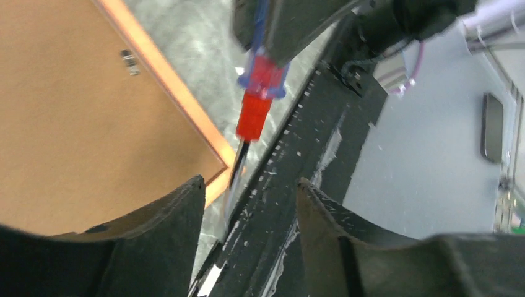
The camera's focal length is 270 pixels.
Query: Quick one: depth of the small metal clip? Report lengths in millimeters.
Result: 228
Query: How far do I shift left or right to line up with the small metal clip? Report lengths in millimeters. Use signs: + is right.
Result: -111
